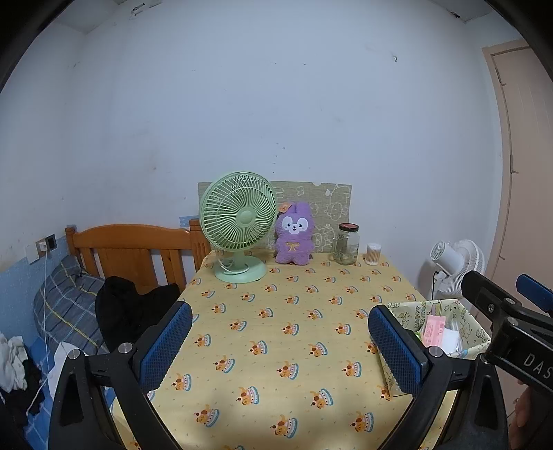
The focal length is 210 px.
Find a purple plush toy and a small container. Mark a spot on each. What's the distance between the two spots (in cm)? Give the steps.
Purple plush toy: at (294, 225), depth ≈ 73.7 cm
Small container: at (346, 242), depth ≈ 72.7 cm
Offset in the image plane ≈ 19.3 cm
Depth offset = 73.7 − 72.7 = 1.0 cm
Straight-line distance = √(offset in the image plane² + depth offset²) = √(19.3² + 1.0²) = 19.3 cm
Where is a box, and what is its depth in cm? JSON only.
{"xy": [411, 314], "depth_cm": 34.8}
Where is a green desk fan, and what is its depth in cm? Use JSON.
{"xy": [238, 204], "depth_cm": 51.5}
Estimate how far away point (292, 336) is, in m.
0.416
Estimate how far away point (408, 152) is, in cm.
71.8
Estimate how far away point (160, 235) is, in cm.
79.7
